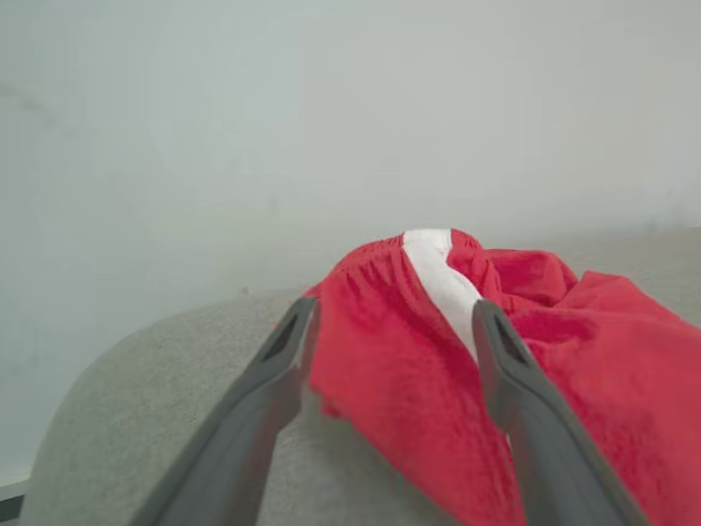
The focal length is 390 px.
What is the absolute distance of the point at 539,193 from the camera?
481mm

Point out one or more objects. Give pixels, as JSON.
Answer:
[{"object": "red garment", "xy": [608, 396]}]

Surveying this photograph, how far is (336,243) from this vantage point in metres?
0.42

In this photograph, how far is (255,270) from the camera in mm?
403

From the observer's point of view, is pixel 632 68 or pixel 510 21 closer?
pixel 510 21

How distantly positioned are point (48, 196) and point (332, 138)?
0.724ft

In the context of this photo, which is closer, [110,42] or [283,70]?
[110,42]

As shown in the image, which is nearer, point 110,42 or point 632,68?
point 110,42

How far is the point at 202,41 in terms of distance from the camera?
290 mm

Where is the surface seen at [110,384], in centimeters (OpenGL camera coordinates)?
(-11.9, -6.1, -20.1)

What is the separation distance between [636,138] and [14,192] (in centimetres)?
66.0

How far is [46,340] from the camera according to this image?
366 mm

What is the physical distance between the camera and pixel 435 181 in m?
0.42

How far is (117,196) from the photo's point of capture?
1.066 feet

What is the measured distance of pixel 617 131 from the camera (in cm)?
46.3

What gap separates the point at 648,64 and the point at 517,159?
0.639 feet

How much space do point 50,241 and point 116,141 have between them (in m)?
0.10

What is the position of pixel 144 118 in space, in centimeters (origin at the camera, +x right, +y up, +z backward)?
(-15.0, 10.5, -30.4)
